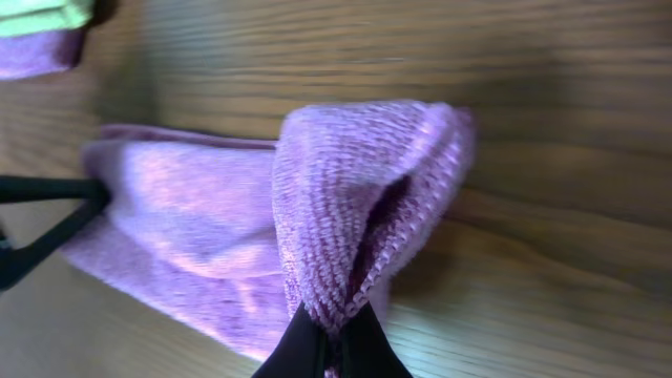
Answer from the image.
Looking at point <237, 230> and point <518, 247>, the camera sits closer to point <518, 247>.
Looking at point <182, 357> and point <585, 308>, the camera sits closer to point <585, 308>.
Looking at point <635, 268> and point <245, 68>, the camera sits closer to point <635, 268>.
